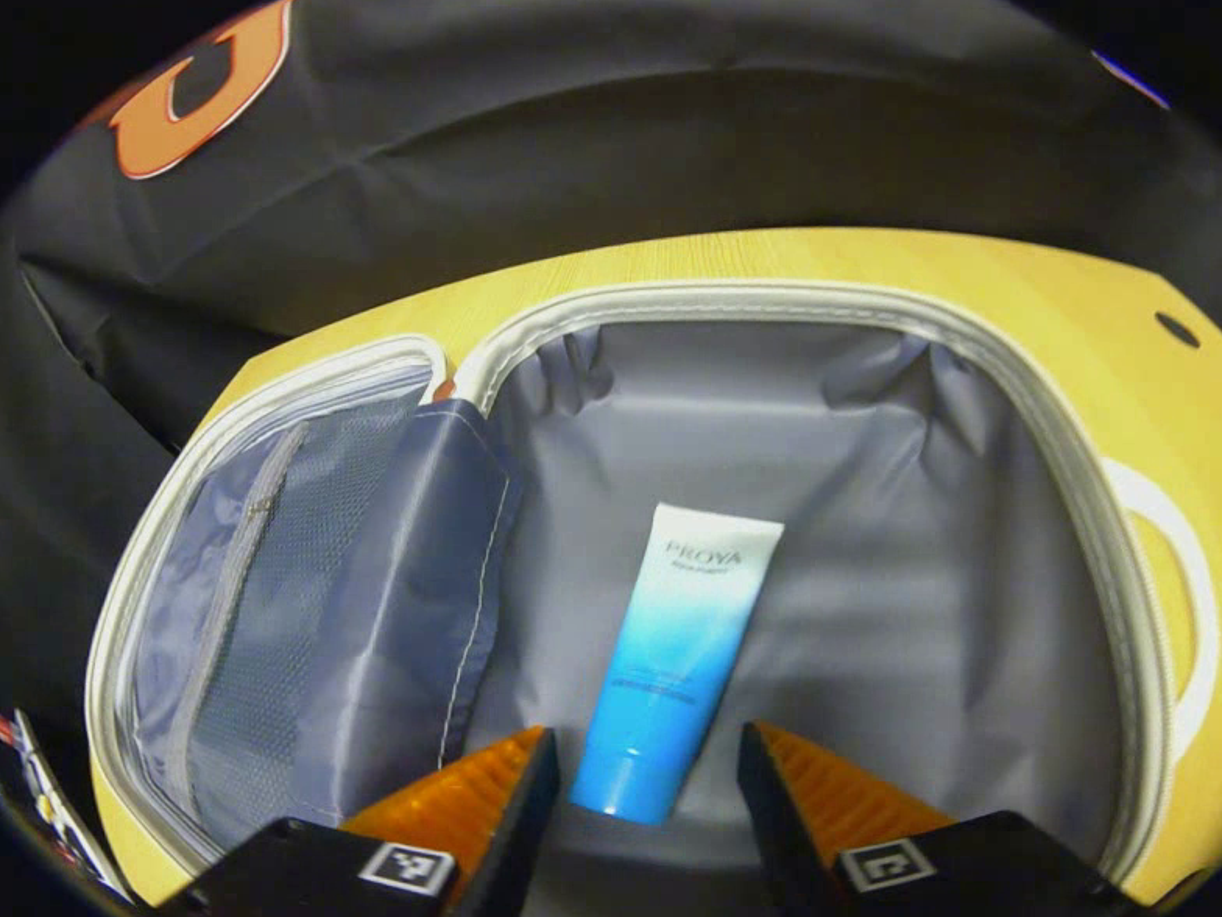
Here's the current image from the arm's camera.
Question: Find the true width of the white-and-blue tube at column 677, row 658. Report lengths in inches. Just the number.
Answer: 1.5

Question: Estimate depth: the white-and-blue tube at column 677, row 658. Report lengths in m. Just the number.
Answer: 0.145

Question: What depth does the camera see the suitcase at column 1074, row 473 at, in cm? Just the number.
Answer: 11.9

